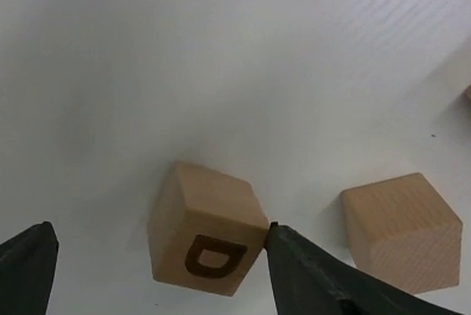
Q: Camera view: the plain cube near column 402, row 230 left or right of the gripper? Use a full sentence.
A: The side of the gripper that the plain cube near column 402, row 230 is on is the right.
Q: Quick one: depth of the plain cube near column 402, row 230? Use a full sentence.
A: The camera depth at the plain cube near column 402, row 230 is 15.1 cm.
